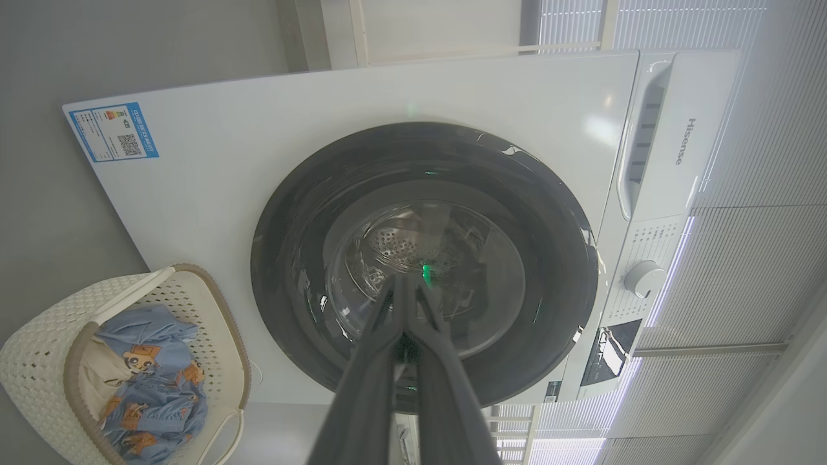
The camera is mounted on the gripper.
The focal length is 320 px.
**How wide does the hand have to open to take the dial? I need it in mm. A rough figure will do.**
50

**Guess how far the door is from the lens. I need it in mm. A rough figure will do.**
501

